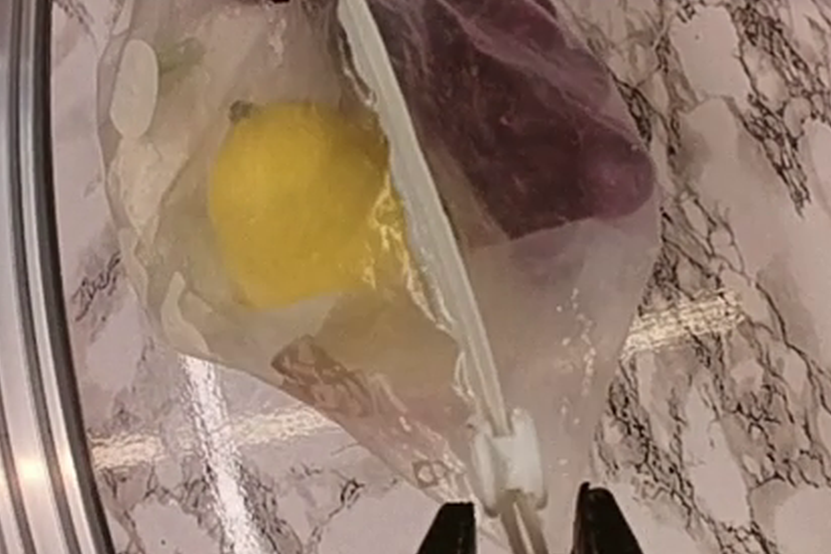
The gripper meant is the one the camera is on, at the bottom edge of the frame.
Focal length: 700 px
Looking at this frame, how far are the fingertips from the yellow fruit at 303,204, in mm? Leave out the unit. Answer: 93
